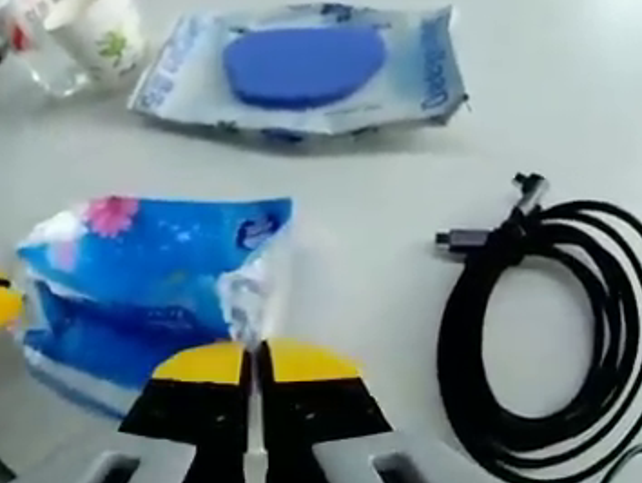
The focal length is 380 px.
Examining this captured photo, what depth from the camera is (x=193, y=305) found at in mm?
136

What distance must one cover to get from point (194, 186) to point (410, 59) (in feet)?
0.49

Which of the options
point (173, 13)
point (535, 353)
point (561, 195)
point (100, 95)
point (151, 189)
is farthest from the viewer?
point (173, 13)

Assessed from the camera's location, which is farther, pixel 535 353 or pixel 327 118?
pixel 327 118

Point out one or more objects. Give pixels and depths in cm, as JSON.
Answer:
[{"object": "tissue pack", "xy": [147, 287], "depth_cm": 14.8}]

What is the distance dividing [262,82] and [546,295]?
198mm

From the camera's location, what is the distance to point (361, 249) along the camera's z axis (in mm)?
178

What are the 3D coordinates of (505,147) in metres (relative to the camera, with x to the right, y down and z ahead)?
(0.101, -0.045, 0.187)

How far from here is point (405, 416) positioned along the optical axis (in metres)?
0.14

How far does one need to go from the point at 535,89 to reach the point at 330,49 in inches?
5.35

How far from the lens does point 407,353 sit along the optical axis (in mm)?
155

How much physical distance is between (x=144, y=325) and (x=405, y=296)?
10.9 cm

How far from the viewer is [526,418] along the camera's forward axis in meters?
0.13

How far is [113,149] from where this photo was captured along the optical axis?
23.1 cm

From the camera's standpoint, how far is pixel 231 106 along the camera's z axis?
8.70 inches

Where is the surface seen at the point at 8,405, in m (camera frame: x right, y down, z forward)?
(-0.175, 0.113, 0.159)

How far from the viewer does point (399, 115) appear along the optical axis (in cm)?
18.7

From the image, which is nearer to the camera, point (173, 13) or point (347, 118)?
point (347, 118)
